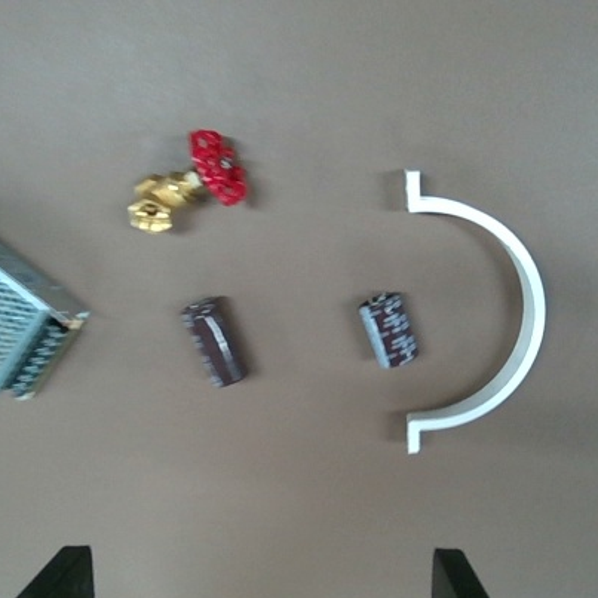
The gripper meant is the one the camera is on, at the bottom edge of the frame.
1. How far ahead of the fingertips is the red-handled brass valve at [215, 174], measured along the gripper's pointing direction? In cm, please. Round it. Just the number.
20
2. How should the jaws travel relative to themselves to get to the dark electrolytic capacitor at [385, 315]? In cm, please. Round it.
right by 7; up by 7; forward by 24
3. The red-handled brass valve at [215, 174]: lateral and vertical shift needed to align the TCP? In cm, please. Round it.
left by 4; up by 16
